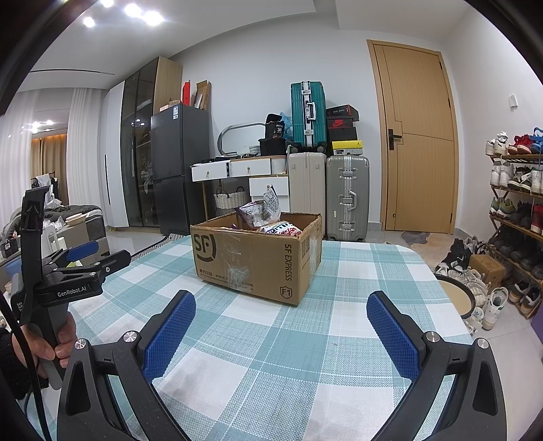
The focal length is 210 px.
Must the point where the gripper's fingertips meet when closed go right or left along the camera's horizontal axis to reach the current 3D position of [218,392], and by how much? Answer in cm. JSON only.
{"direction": "left", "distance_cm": 6.1}

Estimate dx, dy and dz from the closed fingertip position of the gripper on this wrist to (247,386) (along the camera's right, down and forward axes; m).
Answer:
(-0.033, 0.111, 0.032)

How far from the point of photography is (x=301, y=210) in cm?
171.8

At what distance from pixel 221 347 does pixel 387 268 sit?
0.33m

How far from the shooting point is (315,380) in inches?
6.54

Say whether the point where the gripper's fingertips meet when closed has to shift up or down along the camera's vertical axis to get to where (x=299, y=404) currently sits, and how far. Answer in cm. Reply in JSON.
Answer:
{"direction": "down", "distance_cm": 11.5}

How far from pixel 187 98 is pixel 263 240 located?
8.407 feet

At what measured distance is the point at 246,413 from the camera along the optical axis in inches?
5.17

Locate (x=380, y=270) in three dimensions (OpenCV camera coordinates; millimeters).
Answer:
(195, 69, 372)

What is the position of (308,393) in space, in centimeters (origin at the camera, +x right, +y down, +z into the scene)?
(2.6, 14.7, 15.2)

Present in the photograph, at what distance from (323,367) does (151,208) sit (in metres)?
2.75

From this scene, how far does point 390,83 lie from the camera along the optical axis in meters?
1.53

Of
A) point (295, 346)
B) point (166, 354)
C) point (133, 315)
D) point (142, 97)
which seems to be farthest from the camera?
point (142, 97)

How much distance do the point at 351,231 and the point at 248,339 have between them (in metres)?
1.52

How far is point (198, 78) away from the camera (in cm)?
201.2

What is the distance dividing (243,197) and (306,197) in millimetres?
615

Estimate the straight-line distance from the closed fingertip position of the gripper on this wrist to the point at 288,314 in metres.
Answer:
0.16

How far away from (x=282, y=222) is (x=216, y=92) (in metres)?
2.53

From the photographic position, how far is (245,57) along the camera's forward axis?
179.8 cm

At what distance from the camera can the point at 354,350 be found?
0.652 ft

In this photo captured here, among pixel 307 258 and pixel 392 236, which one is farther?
pixel 392 236

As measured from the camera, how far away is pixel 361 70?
1563 mm

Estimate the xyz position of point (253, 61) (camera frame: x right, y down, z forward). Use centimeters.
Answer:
(-32.3, -202.8, 179.6)

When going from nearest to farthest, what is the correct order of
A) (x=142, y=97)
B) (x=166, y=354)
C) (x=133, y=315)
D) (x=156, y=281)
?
(x=166, y=354) < (x=133, y=315) < (x=156, y=281) < (x=142, y=97)

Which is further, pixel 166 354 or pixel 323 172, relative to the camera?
pixel 323 172

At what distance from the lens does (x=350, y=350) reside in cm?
19.9

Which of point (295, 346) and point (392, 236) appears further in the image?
point (392, 236)
